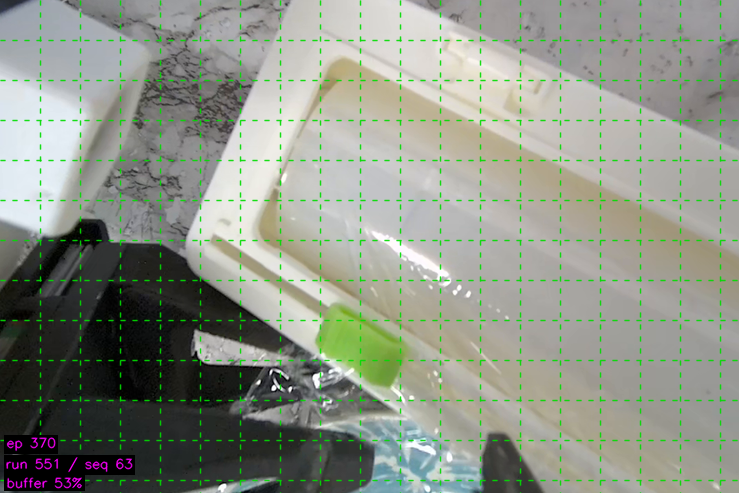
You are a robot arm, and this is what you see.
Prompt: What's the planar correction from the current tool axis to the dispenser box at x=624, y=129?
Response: 5 cm right, 5 cm up

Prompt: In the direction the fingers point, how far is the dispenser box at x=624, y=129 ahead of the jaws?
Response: about 4 cm

